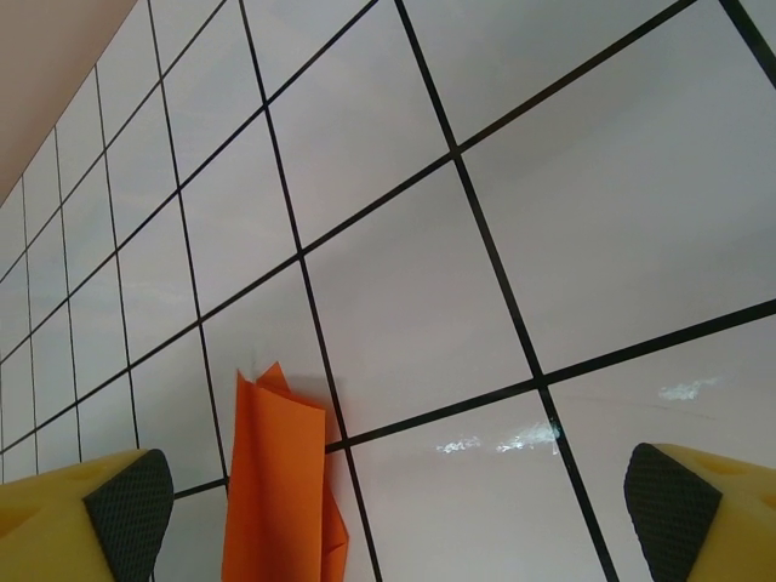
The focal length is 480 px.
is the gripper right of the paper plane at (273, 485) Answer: yes
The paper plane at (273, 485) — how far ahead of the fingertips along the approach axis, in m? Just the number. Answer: 0.107
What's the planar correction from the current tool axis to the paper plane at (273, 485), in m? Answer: left 0.061; down 0.123
